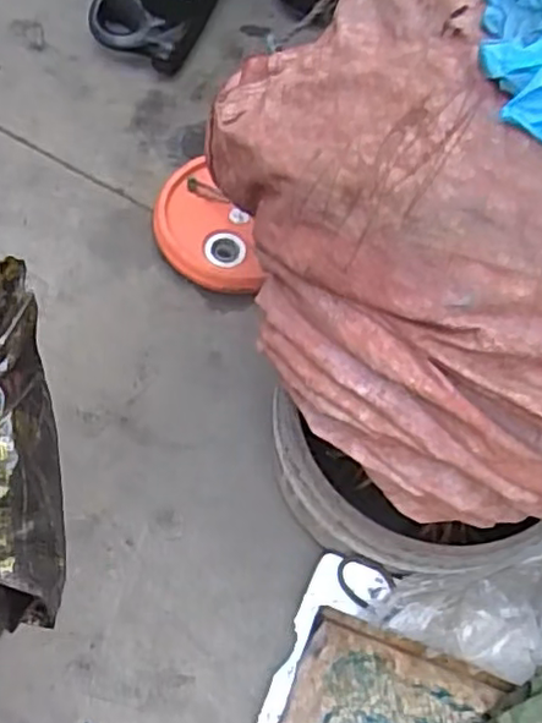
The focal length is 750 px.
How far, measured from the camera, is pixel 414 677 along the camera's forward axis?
1.11 metres

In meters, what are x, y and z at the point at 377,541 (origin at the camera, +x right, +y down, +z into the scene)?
(0.146, 0.250, 1.032)

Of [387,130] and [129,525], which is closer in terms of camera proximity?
[387,130]

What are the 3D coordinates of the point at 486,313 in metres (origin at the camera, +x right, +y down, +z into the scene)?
(0.196, -0.040, 0.726)

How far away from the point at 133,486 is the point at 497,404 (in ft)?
2.32

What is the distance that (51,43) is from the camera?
1.62 m

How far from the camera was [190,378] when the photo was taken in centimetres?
137.1

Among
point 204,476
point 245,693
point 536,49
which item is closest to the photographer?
point 536,49

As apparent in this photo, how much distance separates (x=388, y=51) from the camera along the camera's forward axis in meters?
0.77

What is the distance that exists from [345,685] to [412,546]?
25.7 cm

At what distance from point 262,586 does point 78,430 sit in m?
0.43

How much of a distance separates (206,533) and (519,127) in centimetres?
81.4

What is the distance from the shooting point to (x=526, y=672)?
44.34 inches

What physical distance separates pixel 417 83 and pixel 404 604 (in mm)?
729

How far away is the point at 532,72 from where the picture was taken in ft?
2.19

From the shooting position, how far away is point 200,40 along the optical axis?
171.7cm

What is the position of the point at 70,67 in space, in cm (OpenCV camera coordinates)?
(-41.8, -59.8, 160.5)

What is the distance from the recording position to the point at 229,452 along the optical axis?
1.30 meters

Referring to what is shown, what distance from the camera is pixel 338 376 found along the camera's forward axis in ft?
2.70

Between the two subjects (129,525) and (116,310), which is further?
(116,310)

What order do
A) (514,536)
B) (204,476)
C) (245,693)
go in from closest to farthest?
(514,536)
(245,693)
(204,476)

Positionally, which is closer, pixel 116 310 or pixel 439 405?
pixel 439 405

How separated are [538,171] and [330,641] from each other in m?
0.73
